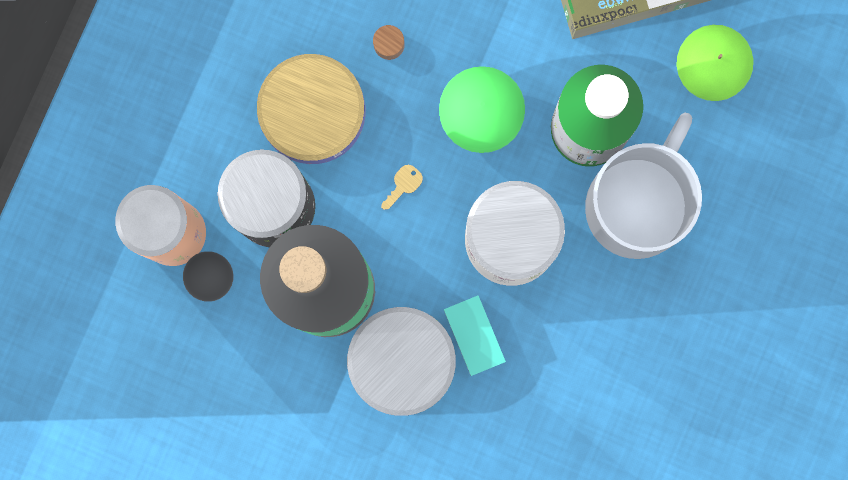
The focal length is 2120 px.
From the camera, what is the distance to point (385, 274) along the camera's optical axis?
1696 millimetres

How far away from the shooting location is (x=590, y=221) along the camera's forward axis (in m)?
1.67

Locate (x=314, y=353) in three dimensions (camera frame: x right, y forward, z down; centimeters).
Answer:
(-8.7, 169.3, 9.0)

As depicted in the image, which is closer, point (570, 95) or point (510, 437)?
point (570, 95)

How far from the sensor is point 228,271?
166.8cm

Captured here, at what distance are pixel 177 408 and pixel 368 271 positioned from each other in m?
0.23

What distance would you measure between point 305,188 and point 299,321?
0.13 meters

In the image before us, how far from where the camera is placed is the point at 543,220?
5.209ft

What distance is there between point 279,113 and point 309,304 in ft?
0.82

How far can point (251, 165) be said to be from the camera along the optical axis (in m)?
1.58

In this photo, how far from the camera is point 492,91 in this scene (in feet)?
5.38

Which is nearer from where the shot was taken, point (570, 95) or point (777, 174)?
point (570, 95)

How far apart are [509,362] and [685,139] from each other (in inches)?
8.96

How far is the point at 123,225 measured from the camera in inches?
61.68

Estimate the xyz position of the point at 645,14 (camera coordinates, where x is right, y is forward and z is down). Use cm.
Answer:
(17.6, 168.4, -17.9)

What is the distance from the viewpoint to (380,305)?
1.70m
